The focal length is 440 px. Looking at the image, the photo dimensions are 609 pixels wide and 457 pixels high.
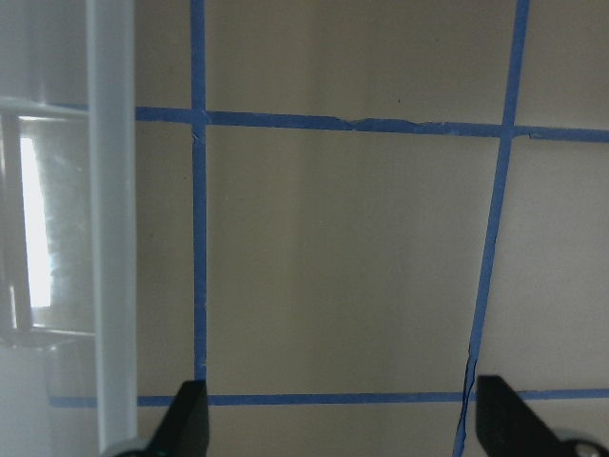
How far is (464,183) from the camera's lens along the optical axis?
35.5 centimetres

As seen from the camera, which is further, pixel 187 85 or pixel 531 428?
pixel 187 85

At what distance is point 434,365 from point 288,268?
6.35 inches

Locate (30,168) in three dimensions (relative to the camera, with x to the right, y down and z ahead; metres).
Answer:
(-0.204, -0.045, 0.327)

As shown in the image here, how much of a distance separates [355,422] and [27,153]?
35.1 cm

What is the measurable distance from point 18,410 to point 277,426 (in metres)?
0.223

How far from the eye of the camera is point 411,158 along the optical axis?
34.7cm

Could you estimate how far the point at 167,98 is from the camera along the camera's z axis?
1.056ft

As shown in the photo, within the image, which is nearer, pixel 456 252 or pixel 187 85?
pixel 187 85

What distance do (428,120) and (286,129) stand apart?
10.9 cm

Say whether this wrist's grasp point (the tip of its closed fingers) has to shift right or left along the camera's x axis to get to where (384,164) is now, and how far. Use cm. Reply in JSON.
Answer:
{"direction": "right", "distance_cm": 5.0}

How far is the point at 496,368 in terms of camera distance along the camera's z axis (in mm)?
403

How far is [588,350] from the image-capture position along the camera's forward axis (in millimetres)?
405

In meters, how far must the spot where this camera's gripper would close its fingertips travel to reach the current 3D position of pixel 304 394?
0.252

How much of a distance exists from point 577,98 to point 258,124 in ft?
0.817

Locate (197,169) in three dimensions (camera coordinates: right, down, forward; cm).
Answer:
(-8.3, -4.5, 33.7)

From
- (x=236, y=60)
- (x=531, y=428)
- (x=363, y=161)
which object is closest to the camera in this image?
(x=531, y=428)

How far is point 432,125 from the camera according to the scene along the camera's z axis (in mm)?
341

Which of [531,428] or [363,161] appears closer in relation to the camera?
[531,428]

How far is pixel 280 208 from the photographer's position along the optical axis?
1.146 ft

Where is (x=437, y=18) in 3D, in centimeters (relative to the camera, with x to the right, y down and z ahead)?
(9.5, -15.3, 32.1)

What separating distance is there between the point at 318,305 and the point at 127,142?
7.76 inches

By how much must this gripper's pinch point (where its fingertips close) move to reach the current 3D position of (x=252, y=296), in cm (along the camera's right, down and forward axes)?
(-5.6, -0.1, 20.6)

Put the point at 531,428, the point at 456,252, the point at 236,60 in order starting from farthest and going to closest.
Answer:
the point at 456,252 > the point at 236,60 > the point at 531,428

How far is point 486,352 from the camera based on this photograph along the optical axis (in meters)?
0.398

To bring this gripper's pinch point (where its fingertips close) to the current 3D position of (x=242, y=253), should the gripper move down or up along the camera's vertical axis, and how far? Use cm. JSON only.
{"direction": "up", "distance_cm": 3.7}

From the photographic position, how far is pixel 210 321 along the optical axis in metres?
0.370
